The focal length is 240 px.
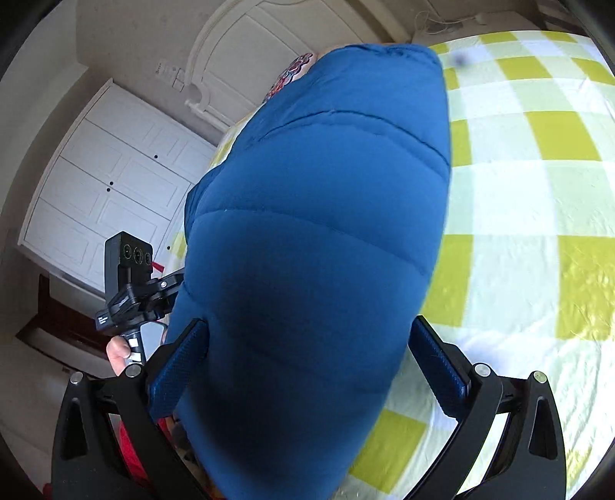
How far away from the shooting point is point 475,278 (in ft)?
0.38

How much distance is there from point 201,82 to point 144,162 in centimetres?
89.4

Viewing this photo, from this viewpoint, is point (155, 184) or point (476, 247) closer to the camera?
point (476, 247)

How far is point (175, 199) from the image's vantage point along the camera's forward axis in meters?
1.80

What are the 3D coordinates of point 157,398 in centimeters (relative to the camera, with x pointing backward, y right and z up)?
(-5.7, -5.2, -4.9)

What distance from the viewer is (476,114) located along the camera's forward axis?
0.14 meters

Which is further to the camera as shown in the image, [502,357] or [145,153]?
[145,153]

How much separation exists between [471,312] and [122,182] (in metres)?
2.21

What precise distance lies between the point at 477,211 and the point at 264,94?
1.44m

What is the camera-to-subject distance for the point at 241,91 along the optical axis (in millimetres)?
1172

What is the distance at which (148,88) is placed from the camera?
4.137 ft

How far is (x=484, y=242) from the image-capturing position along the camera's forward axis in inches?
4.61

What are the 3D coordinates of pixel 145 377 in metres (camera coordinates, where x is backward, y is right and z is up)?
(-0.061, -0.058, -0.043)

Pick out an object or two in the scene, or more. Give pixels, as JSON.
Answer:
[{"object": "white wardrobe", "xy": [108, 185]}, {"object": "yellow-checked bedsheet", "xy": [538, 162]}, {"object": "blue quilted jacket", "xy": [319, 246]}]

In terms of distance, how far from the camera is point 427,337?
9.1cm

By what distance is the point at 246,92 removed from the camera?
1.18 m

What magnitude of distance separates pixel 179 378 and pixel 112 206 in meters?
2.10
